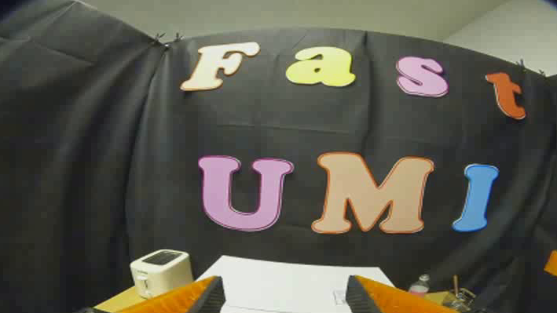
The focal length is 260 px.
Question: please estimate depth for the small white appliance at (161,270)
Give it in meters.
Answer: The distance between the lens and the small white appliance at (161,270) is 0.577 m.

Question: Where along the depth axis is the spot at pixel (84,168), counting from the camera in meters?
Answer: The range from the camera to the spot at pixel (84,168) is 0.629 m.

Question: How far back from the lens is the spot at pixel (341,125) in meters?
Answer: The spot at pixel (341,125) appears at a camera distance of 0.748 m.

